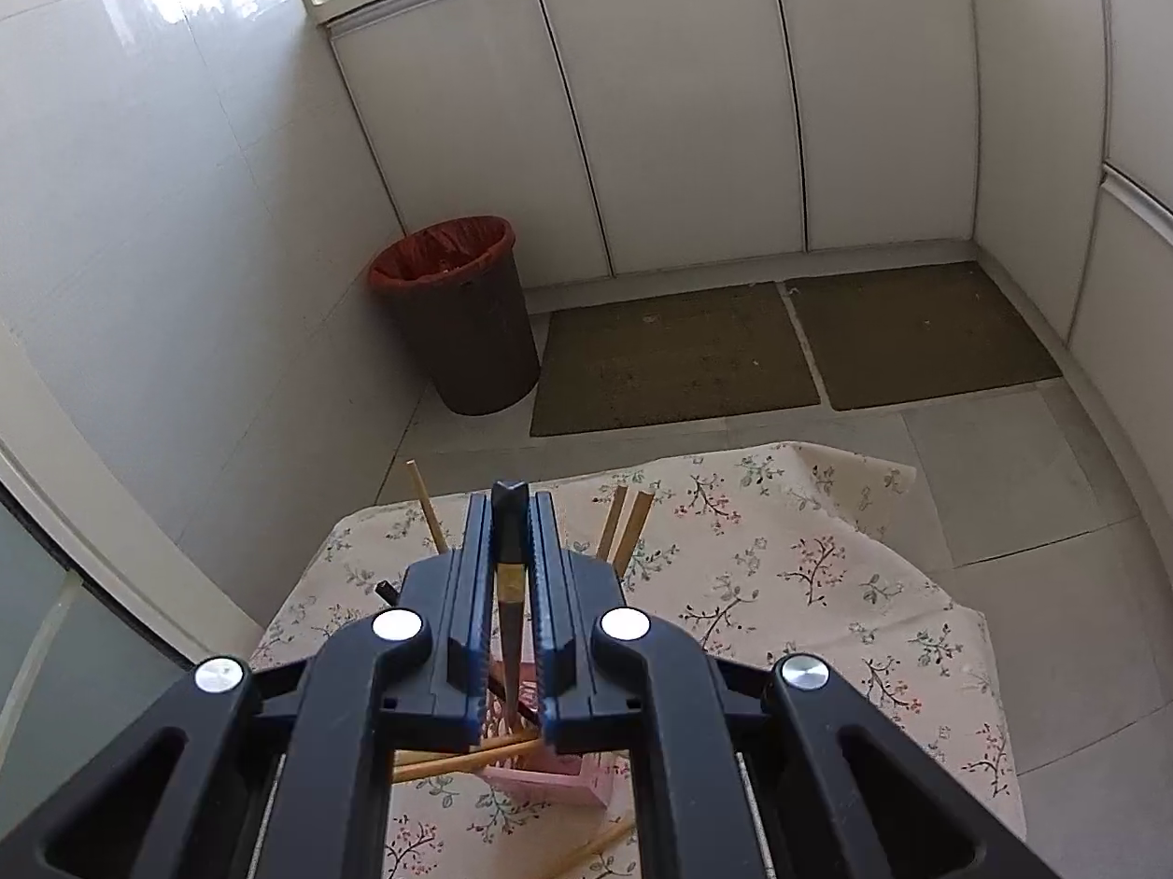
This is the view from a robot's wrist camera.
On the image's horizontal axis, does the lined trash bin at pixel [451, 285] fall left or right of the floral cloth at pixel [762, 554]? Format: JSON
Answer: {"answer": "left"}
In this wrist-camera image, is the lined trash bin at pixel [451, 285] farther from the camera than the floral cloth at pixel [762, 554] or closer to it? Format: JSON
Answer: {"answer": "farther"}
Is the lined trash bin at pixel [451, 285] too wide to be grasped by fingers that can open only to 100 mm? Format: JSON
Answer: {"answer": true}
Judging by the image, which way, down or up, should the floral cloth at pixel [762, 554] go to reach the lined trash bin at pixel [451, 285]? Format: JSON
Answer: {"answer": "up"}
